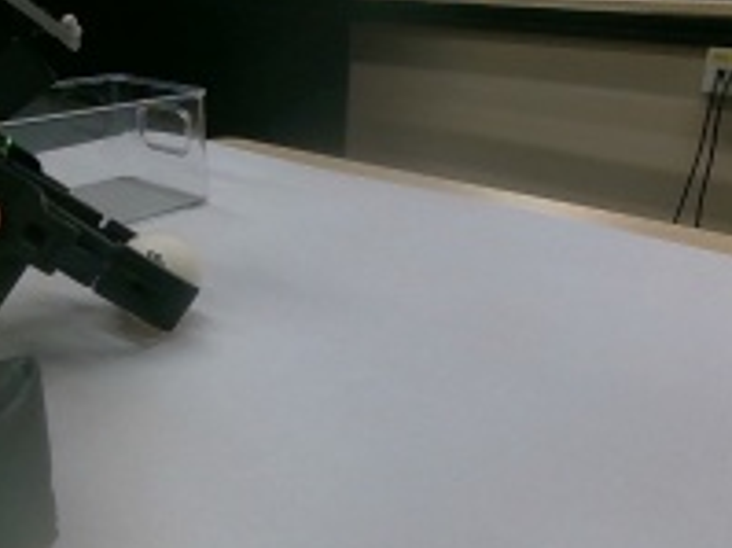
Input: How far away does the spot at pixel (299, 9) sit from the point where this was shot (millimetres)?
Output: 1195
Input: Has the spot at pixel (148, 270) got more than 690 mm of space between it and the camera?
Output: no
Input: how far is it the spot at pixel (605, 126) to the spot at pixel (104, 126)
Measure in millimetres.
Output: 1311
